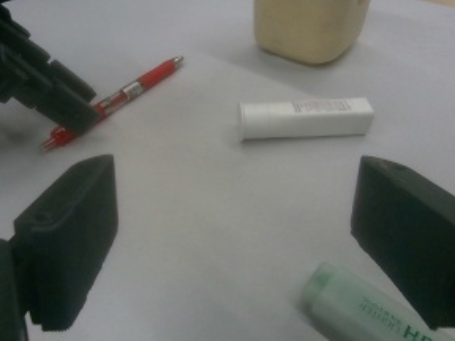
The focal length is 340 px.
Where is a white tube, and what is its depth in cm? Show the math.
Location: (313, 117)
Endpoints: (238, 121), (374, 115)
Span in pixels = √((374 − 238)² + (121 − 115)²) = 136 px
Actual span ≈ 9.1 cm
Depth = focal length × actual span / span in pixels = 340 × 9.1 / 136 = 22.8 cm
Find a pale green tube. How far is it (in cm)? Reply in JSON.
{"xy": [356, 313], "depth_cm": 14.1}
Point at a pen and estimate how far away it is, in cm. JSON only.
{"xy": [62, 136], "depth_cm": 24.6}
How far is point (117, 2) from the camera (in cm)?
44.5
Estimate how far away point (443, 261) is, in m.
0.069
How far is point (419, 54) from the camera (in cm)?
31.2
